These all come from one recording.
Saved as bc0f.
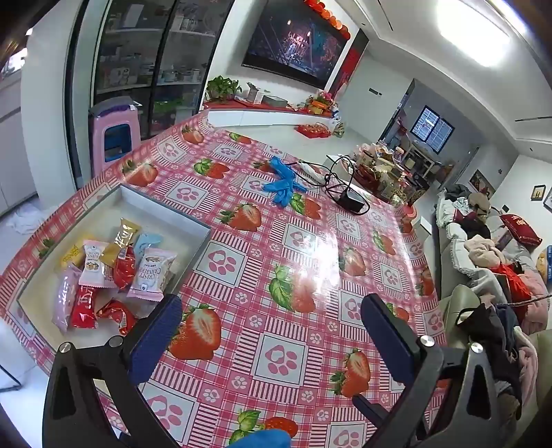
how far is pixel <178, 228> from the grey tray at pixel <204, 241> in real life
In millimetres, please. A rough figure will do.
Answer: approx. 57 mm
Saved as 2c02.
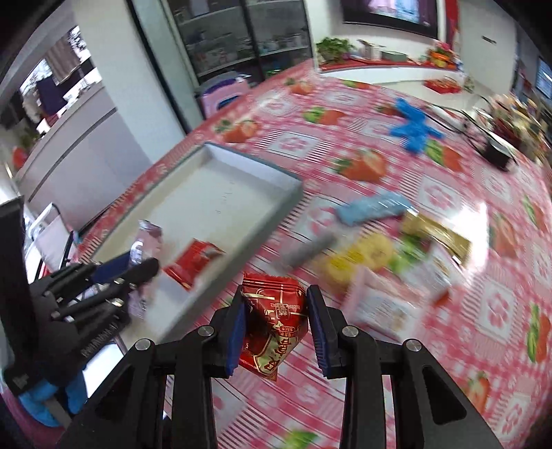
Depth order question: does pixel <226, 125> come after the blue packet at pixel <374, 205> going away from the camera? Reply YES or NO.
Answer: YES
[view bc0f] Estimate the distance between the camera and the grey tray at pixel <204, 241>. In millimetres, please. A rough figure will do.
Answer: approx. 308 mm
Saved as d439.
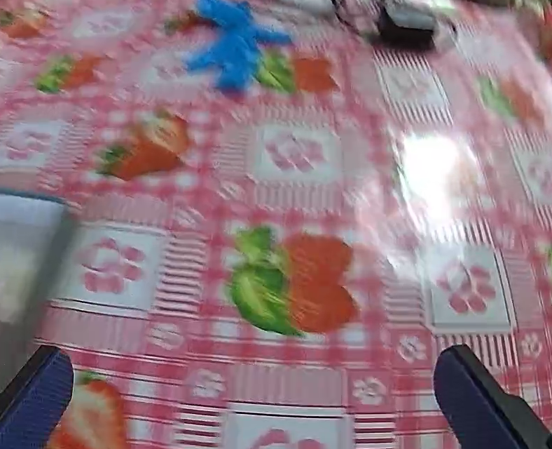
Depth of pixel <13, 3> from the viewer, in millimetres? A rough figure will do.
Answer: approx. 461 mm
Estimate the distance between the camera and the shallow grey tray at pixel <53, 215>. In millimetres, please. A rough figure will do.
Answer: approx. 280 mm
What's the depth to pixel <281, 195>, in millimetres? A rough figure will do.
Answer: approx. 327 mm
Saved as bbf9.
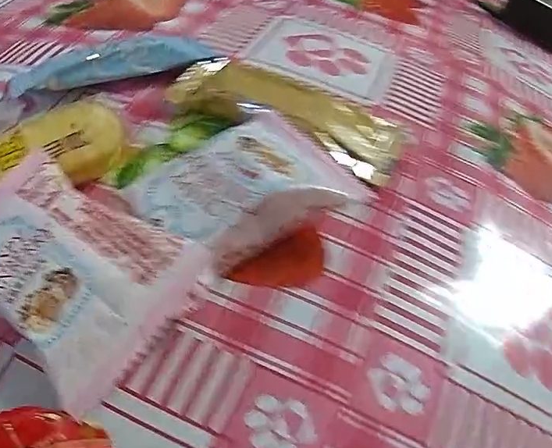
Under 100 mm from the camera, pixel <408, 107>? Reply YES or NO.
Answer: NO
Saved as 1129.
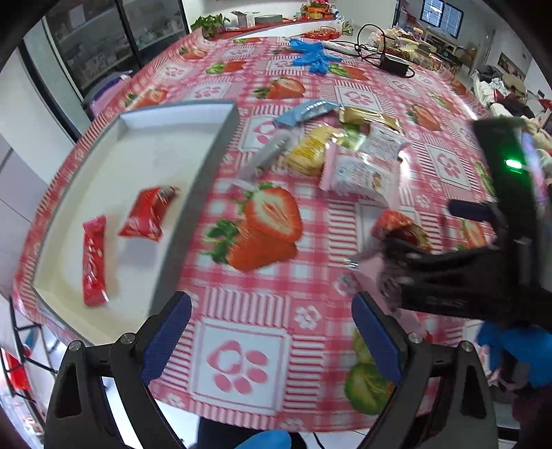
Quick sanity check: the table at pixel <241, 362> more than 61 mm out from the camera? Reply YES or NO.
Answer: YES
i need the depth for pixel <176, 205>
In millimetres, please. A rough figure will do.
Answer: approx. 189 mm
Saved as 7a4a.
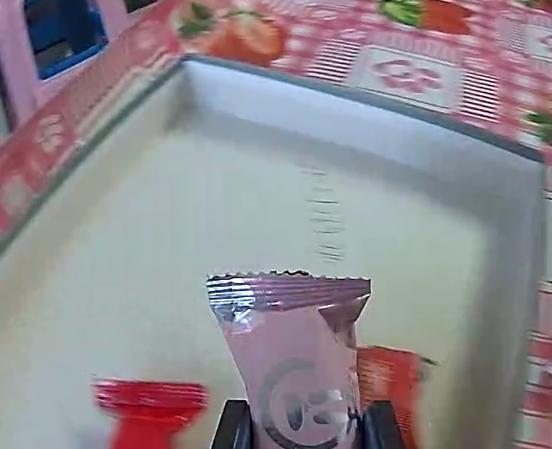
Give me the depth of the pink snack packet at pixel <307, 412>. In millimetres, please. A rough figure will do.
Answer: approx. 109 mm
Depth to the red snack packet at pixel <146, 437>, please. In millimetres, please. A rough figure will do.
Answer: approx. 156 mm
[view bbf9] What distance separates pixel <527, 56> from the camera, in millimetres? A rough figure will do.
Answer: approx. 327 mm
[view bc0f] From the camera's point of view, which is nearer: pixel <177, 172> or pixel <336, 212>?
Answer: pixel <177, 172>
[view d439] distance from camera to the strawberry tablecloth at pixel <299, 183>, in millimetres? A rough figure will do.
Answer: approx. 335 mm
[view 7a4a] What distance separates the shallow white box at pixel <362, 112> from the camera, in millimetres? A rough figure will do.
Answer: approx. 267 mm
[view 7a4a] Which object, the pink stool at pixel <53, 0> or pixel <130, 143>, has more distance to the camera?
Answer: the pink stool at pixel <53, 0>
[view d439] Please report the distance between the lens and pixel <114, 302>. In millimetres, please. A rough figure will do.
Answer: approx. 265 mm
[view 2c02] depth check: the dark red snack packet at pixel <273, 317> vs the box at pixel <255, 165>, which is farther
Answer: the box
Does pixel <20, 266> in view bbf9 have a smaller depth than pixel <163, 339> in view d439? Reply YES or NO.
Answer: YES
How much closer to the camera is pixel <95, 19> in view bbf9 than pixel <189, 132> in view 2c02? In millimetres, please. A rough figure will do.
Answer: 802 mm
